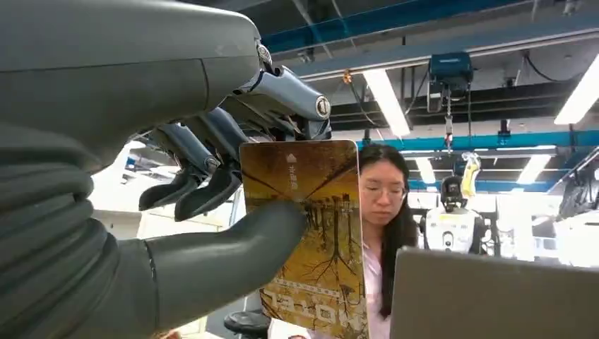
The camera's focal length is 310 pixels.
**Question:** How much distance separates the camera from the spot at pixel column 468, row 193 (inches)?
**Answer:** ~70.8 in

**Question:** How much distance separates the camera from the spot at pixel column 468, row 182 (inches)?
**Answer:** ~71.3 in

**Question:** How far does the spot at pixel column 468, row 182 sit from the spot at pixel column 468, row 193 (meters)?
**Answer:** ~0.064 m

